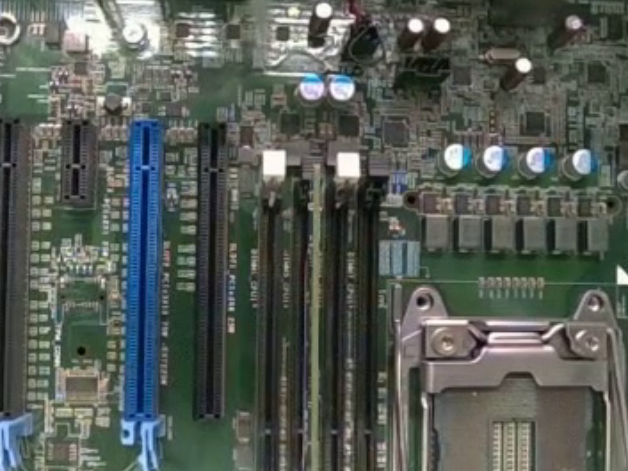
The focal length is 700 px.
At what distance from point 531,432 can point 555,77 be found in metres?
0.12

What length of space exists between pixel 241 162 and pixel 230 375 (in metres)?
0.07

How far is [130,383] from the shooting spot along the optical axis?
0.20 m

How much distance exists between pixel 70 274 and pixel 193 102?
6.7cm

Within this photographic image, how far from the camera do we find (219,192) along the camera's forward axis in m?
0.22

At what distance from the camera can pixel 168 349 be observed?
215 mm

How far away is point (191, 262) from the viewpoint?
21.9 centimetres

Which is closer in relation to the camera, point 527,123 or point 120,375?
point 120,375

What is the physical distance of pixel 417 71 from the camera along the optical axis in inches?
8.78

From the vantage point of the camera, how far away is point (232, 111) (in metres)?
0.23

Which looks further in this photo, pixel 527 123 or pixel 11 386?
pixel 527 123

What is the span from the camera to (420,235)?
0.23 metres

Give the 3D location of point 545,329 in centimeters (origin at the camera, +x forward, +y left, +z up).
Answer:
(22.5, -7.3, -3.0)

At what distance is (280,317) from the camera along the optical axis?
218 millimetres

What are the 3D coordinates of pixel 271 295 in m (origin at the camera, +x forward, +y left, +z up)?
(0.219, 0.014, -0.019)

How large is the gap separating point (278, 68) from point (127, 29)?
4.9 cm

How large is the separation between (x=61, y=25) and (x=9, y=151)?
0.04 metres

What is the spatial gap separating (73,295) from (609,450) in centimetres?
17.5

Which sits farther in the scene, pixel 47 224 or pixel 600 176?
pixel 600 176

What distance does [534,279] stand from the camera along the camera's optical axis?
9.05 inches

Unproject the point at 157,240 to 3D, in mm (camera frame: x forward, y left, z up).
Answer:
(213, 48, -2)
